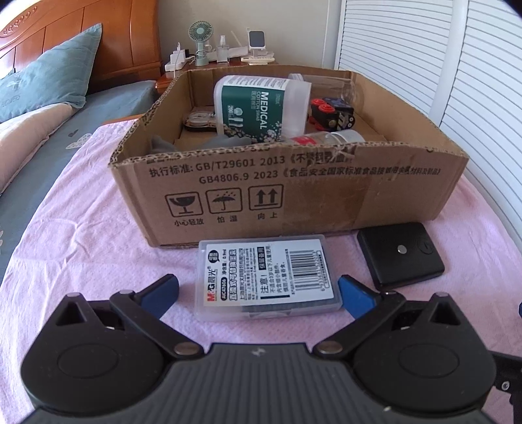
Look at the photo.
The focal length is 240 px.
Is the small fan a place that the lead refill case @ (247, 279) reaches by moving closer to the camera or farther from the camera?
farther
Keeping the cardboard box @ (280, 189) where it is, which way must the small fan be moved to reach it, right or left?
right
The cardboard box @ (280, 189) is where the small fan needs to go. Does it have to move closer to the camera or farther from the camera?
closer
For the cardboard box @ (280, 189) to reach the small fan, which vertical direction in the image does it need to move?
up
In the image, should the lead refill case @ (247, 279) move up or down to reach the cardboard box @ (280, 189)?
up
